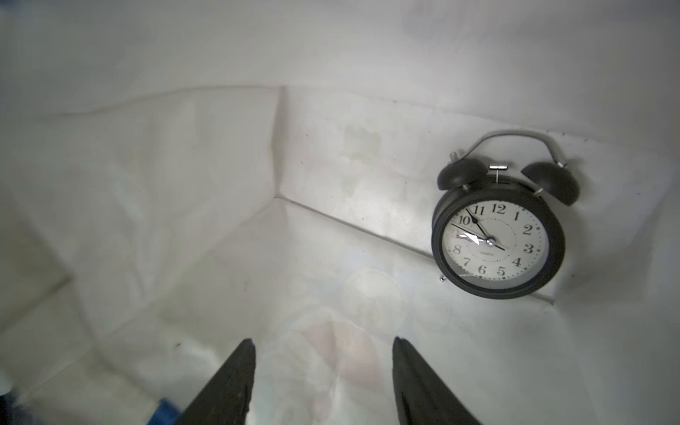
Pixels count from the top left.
What advance is still needed to bring the fingertips level with the black alarm clock near 497,229?
Options: 2.4 inches | 3.9 inches | 1.5 inches
Answer:
3.9 inches
left or right to line up w/ the black alarm clock near 497,229?
Options: right | left
Answer:
right
